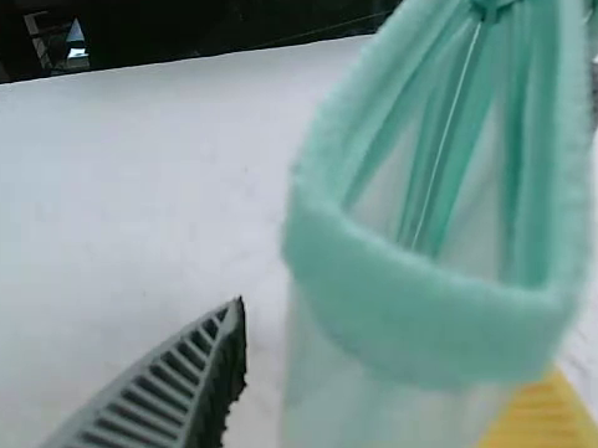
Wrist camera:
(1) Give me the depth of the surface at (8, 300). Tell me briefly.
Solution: Maybe 31.1 cm.
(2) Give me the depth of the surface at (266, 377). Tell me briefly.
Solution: Maybe 27.9 cm.
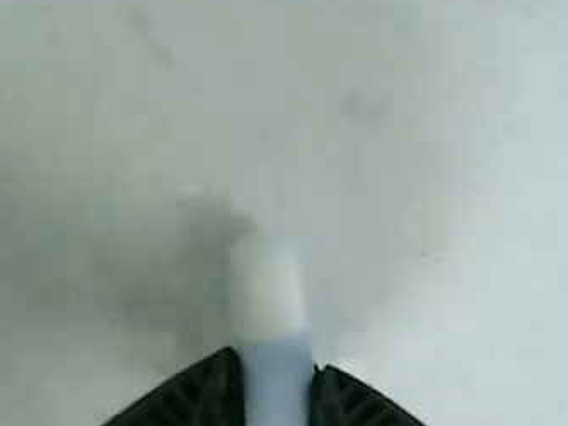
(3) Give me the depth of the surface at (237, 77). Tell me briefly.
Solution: Maybe 13.5 cm.
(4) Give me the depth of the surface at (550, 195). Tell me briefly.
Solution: Maybe 15.2 cm.
